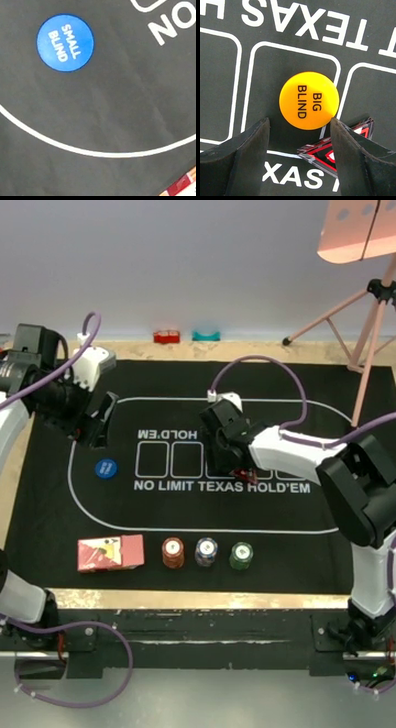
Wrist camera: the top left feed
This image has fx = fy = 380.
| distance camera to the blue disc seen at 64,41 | 32.9 centimeters |
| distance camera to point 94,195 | 37.2 centimeters |
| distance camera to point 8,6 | 32.4 centimeters |
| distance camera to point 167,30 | 33.3 centimeters |
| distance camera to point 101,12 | 32.7 centimeters |
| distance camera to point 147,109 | 35.1 centimeters |
